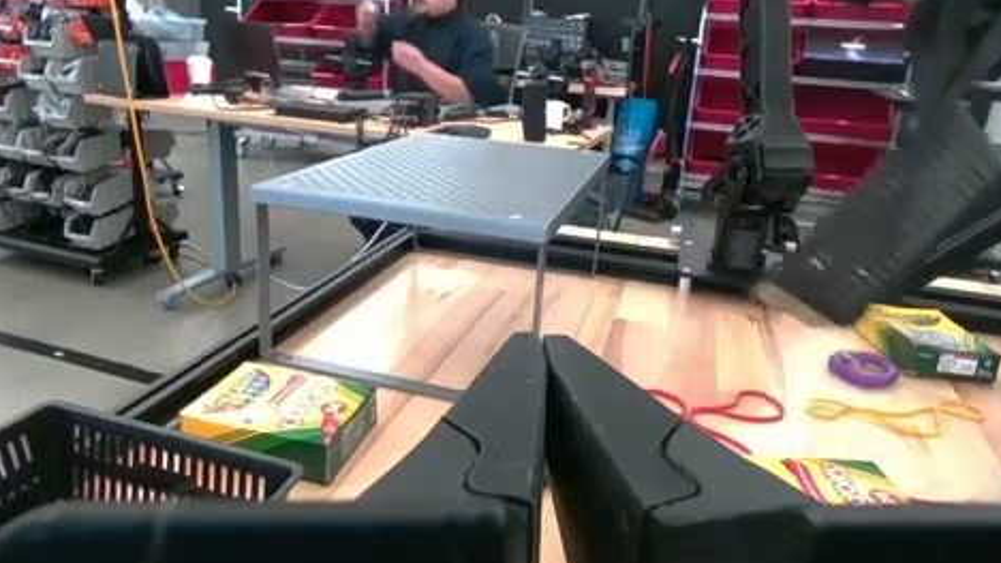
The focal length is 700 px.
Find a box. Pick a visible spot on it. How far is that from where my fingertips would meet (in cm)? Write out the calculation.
Where the fingertips would meet: at (544, 372), depth ~ 11.0 cm
Box: at (287, 414), depth ~ 41.1 cm
Ahead = object depth - fingertip depth = 41.1 - 11.0 = 30.1 cm
Right of the fingertips ~ -12.4 cm
Down from the fingertips ~ 7.8 cm
Distance = sqrt(ahead**2 + right**2 + down**2) = sqrt(30.1**2 + (-12.4)**2 + 7.8**2) = 33.5 cm
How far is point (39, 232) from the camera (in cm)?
279.5
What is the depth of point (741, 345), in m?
0.607
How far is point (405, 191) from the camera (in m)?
0.501
